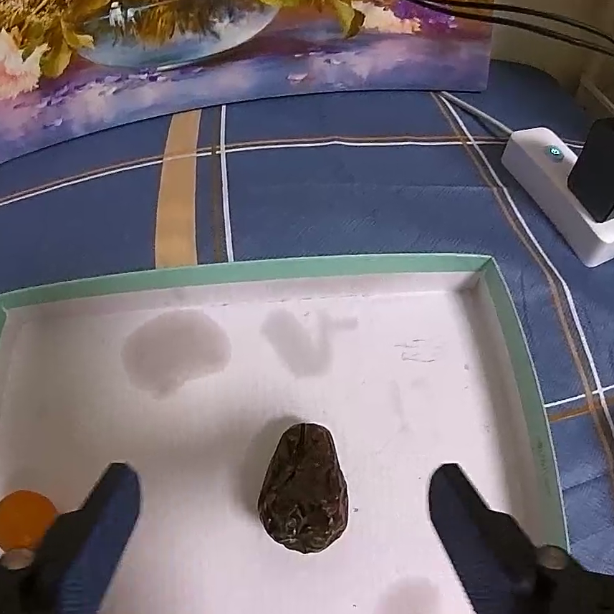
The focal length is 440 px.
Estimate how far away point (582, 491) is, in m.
0.184
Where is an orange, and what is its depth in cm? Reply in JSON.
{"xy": [22, 518], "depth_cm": 16.6}
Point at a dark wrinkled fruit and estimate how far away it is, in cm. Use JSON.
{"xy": [304, 511], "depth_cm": 16.2}
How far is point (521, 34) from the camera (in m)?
0.352
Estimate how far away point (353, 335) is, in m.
0.230
